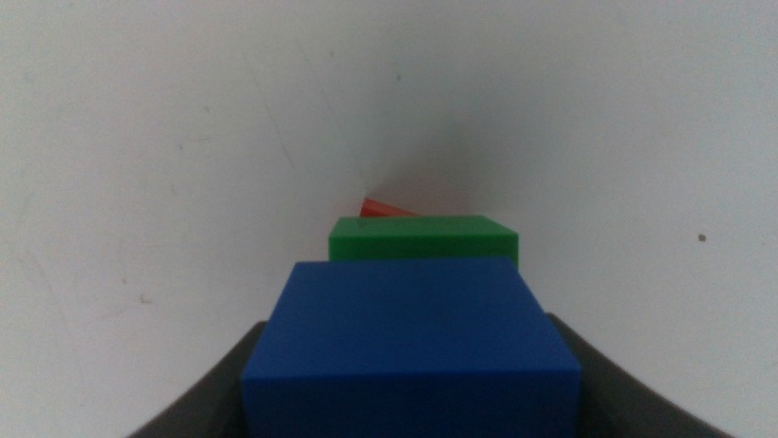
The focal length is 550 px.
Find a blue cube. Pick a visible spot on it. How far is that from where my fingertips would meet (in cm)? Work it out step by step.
Where the fingertips would meet: pixel (406, 362), depth ≈ 11.9 cm
Blue cube: pixel (411, 343), depth ≈ 9.4 cm
Ahead = object depth - fingertip depth = 9.4 - 11.9 = -2.5 cm
Right of the fingertips ≈ 0.0 cm
Down from the fingertips ≈ -1.0 cm
Total distance = √(ahead² + right² + down²) = √((-2.5)² + 0.0² + (-1.0)²) = 2.7 cm
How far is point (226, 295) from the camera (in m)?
0.240
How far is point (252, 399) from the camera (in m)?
0.091
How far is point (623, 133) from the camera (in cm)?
23.6
